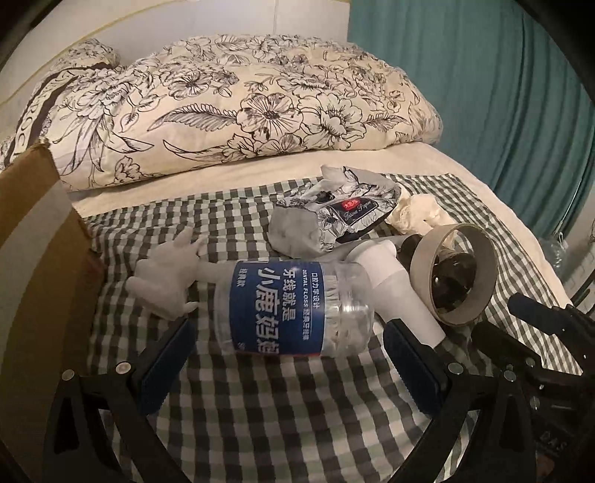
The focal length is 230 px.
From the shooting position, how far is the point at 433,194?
284 mm

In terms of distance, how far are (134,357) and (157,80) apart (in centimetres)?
39.9

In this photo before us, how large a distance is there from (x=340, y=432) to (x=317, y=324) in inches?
2.96

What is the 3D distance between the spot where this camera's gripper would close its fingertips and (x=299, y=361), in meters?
0.039

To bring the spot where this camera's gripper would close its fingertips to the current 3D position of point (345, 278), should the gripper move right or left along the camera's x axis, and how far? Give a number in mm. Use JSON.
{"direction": "right", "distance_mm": 33}

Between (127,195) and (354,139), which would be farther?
(354,139)

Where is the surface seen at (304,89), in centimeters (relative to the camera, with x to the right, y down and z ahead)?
(2.9, -28.7, 32.1)

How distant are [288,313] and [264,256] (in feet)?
0.327

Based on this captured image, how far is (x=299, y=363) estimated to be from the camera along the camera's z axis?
0.465 feet

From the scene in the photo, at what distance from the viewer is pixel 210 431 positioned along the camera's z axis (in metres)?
0.107

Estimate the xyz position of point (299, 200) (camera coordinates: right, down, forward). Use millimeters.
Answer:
(9, -43, 176)

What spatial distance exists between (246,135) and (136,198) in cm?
19.1

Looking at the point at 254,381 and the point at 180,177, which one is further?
the point at 180,177

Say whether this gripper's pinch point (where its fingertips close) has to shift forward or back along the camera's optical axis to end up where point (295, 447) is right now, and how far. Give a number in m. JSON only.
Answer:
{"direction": "back", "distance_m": 0.029}

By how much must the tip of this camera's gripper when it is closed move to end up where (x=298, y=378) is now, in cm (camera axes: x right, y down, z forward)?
(0.7, 4.6, 0.5)

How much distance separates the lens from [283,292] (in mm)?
119

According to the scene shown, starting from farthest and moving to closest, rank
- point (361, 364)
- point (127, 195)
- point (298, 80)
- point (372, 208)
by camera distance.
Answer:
point (298, 80), point (127, 195), point (372, 208), point (361, 364)

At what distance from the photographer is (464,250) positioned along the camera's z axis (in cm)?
20.8

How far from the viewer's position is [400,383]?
13.1 centimetres

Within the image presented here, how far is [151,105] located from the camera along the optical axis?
0.245m

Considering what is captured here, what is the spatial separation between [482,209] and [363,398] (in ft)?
1.067

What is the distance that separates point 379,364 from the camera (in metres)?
0.143

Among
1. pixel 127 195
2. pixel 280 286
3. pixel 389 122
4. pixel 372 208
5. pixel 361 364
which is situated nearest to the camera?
pixel 280 286

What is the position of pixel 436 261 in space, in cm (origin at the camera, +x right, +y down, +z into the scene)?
(11.7, 0.5, 15.4)

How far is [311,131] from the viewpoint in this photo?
1.102 ft

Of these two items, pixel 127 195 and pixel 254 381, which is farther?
pixel 127 195

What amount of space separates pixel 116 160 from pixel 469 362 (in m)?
0.488
